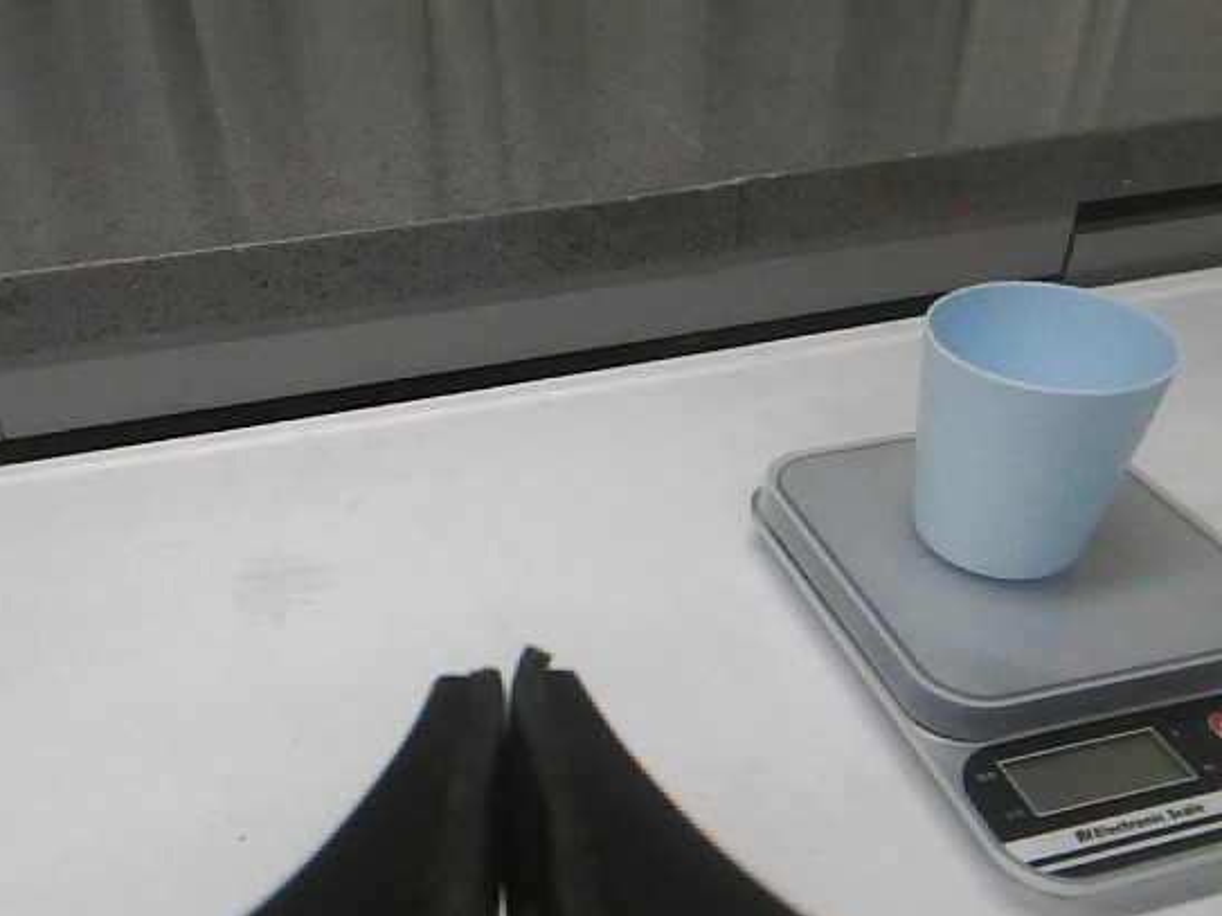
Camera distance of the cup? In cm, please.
34.6 cm

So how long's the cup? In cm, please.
10.3 cm

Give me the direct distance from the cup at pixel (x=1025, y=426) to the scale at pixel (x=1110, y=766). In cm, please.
10.8 cm

